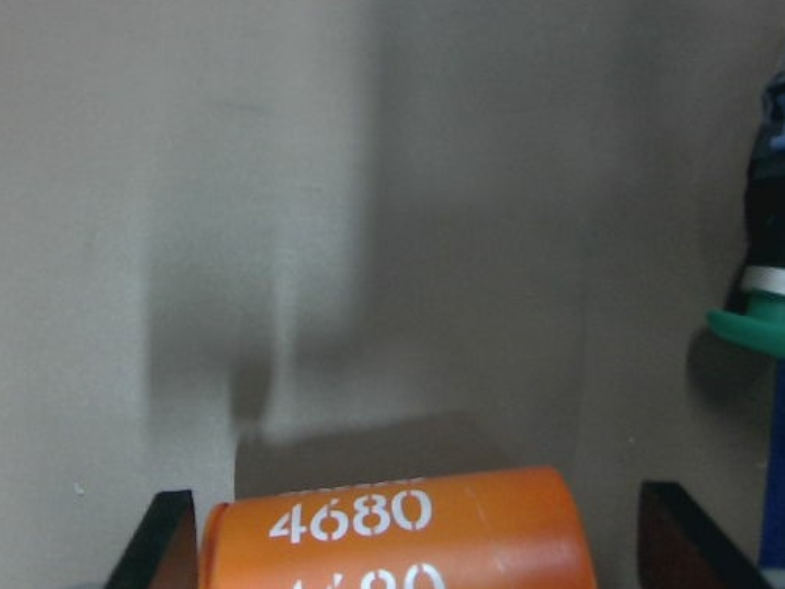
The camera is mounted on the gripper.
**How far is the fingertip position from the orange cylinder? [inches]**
0.7 in

